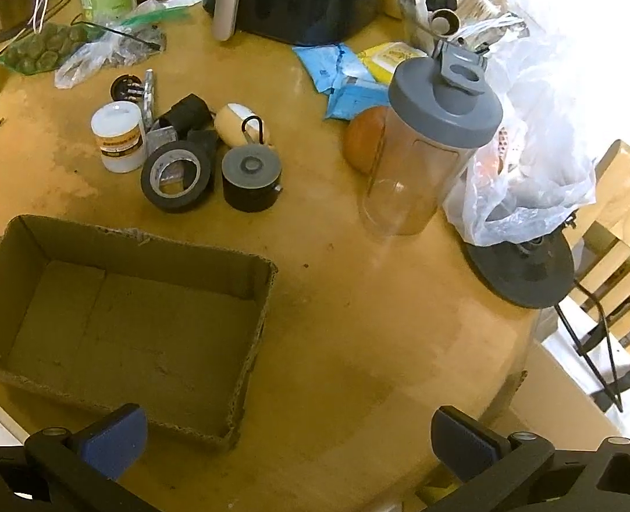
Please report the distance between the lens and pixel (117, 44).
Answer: Approximately 0.53m.
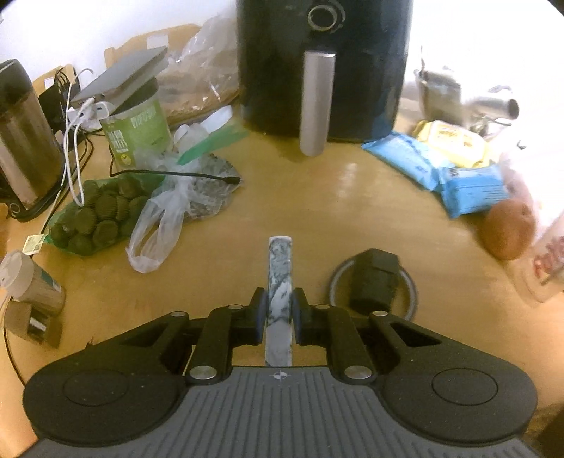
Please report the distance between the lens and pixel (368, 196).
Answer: Approximately 0.31m.
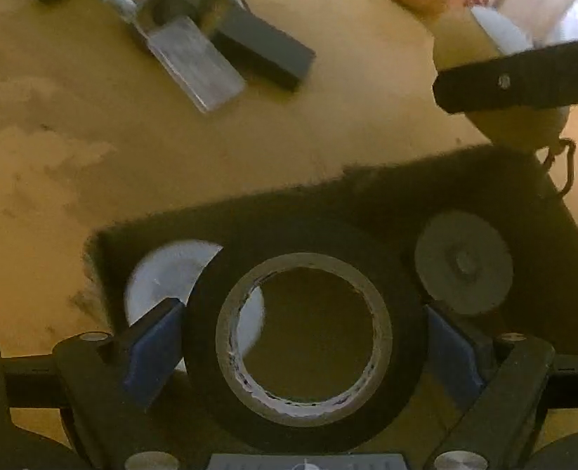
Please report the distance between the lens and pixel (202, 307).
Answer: Approximately 0.14m.
